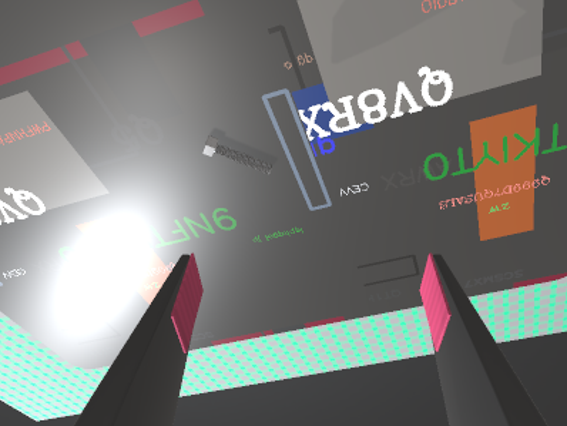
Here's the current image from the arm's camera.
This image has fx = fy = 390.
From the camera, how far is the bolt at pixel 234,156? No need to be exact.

201 millimeters

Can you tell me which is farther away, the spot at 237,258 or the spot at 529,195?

the spot at 237,258

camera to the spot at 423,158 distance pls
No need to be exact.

203 millimeters

